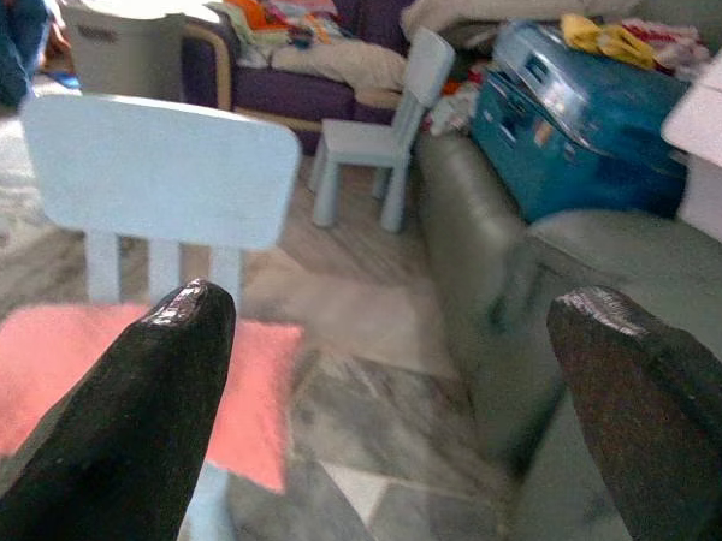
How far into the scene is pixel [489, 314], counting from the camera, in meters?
0.942 meters, roughly.

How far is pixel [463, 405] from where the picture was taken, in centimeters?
113.6 centimeters from the camera.

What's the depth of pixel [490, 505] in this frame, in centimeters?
Around 94.5 centimeters.

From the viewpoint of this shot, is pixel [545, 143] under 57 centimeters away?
No

